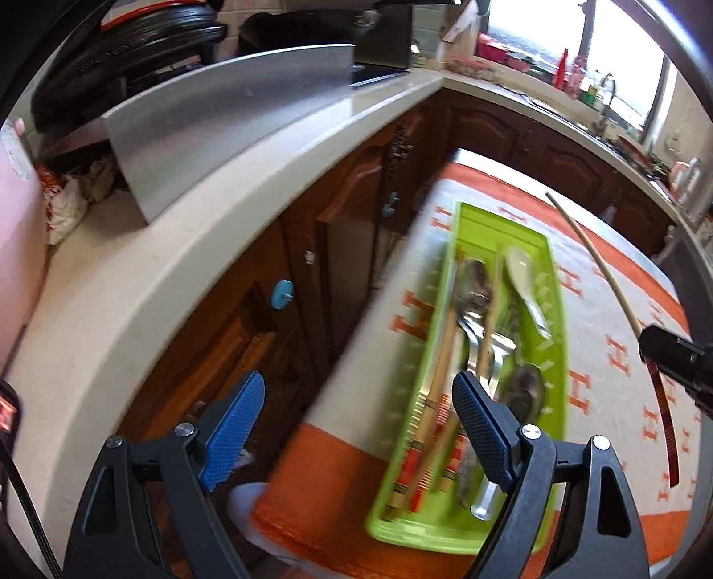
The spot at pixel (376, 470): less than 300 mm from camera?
Yes.
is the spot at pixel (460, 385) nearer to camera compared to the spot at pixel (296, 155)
Yes.
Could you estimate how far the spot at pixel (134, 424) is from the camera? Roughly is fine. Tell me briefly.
I'd estimate 142 mm.
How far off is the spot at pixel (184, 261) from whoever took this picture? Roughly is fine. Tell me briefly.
Roughly 136 mm.
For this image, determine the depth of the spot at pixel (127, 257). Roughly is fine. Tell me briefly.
Roughly 131 mm.
